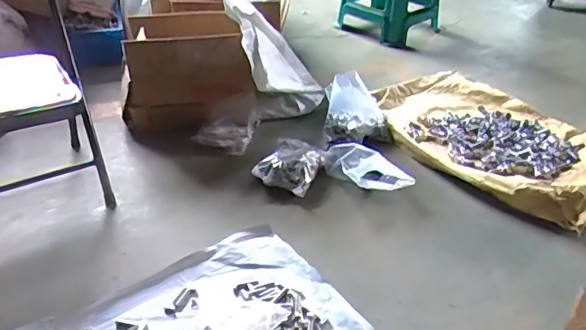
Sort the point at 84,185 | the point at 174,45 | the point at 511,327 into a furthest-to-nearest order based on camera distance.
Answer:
the point at 174,45 > the point at 84,185 > the point at 511,327

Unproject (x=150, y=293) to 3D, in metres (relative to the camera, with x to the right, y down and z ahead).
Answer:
(-0.267, 0.240, 0.981)

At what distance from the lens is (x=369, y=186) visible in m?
1.25

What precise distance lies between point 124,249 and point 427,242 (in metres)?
0.64

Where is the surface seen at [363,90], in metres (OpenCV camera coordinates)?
(0.193, -0.202, 1.426)

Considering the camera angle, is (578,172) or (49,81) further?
(578,172)

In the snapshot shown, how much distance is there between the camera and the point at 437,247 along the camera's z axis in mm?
1116

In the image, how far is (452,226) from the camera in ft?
3.76

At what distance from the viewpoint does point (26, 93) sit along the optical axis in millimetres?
1070

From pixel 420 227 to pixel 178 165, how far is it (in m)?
0.63

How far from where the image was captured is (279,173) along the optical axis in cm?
124.2

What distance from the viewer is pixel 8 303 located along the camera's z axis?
0.95 m

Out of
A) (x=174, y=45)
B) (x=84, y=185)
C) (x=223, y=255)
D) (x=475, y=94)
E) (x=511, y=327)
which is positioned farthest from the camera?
(x=475, y=94)

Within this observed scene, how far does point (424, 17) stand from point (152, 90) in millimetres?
1212

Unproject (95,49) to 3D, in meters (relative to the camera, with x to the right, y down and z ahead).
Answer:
(-0.632, -0.370, 1.675)

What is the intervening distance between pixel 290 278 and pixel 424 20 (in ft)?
4.80

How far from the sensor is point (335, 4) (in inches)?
94.76

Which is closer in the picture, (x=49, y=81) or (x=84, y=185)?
(x=49, y=81)

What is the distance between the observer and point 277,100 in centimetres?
154.6

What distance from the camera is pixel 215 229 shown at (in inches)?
45.44

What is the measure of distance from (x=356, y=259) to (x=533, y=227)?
393 mm

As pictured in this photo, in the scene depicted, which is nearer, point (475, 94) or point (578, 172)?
point (578, 172)

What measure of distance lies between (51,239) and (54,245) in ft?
0.08
